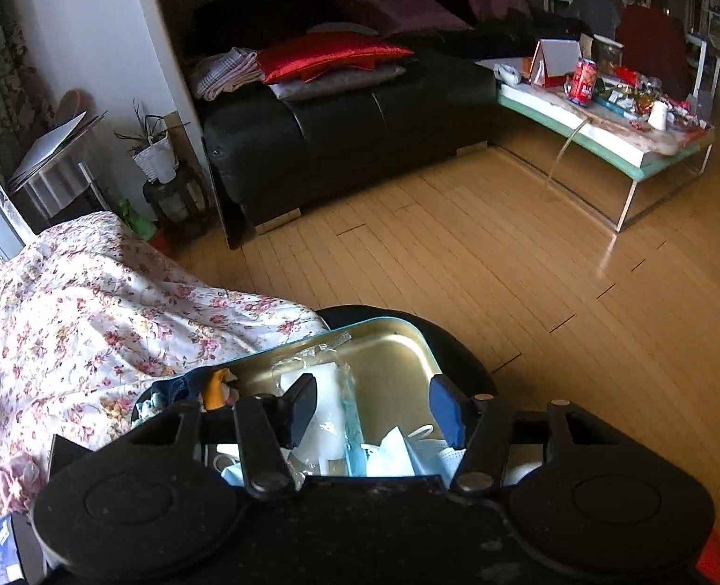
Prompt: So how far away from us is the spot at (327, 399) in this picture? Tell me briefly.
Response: 26.5 centimetres.

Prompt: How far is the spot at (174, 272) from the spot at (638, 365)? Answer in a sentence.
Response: I'd say 98.2 centimetres.

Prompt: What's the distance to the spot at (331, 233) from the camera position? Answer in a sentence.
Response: The camera is 102.0 centimetres from the spot at (331, 233).

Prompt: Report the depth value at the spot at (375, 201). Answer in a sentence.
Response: I'd estimate 108.8 centimetres.

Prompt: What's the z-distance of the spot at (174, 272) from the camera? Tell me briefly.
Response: Somewhere near 59.3 centimetres.

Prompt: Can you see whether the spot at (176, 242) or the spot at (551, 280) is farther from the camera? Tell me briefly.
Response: The spot at (176, 242), by depth.

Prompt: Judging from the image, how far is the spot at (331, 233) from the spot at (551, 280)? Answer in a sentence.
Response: My estimate is 62.4 centimetres.

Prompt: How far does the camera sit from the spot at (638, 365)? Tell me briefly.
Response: Close to 58.2 centimetres.

